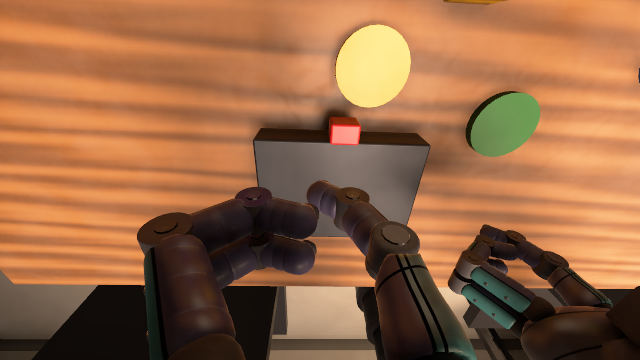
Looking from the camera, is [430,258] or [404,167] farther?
[430,258]

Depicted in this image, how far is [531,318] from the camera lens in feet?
0.369

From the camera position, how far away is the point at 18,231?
0.842 ft

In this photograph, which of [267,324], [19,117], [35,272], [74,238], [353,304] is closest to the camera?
[19,117]

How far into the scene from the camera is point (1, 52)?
0.171 m

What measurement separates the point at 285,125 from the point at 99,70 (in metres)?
0.146

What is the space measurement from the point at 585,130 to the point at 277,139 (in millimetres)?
275

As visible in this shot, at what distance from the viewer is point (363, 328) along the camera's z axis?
174.6cm

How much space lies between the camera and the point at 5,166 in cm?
21.7

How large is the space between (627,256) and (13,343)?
3.171 metres

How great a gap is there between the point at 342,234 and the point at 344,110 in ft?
0.382

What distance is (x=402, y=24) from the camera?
0.549ft

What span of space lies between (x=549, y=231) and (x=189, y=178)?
40.3 cm

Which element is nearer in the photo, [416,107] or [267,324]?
[416,107]

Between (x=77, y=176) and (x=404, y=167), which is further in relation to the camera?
(x=77, y=176)

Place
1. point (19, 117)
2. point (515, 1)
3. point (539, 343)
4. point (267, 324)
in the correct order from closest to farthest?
point (539, 343), point (515, 1), point (19, 117), point (267, 324)

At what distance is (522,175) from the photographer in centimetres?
23.4

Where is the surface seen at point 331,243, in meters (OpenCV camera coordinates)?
(0.014, 0.075, 0.276)

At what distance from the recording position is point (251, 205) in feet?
0.211

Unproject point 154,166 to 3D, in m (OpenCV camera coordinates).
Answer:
(-0.156, -0.013, 0.220)

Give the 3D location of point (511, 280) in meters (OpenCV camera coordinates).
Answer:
(0.100, 0.052, 0.122)

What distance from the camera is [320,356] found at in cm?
170.7

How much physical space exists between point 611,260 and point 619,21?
0.301 meters
